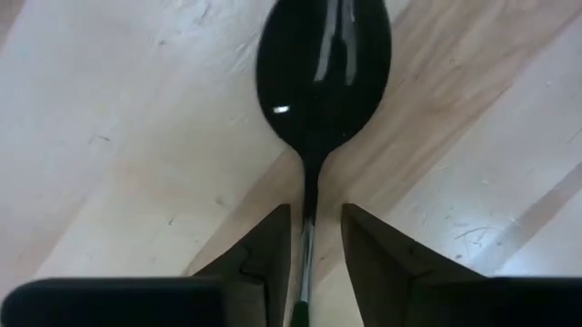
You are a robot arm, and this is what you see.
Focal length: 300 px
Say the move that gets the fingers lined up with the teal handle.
Left by 0.7 centimeters, down by 4.1 centimeters
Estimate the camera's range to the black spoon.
9.2 centimeters
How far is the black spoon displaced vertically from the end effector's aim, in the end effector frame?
Up by 5.8 centimeters
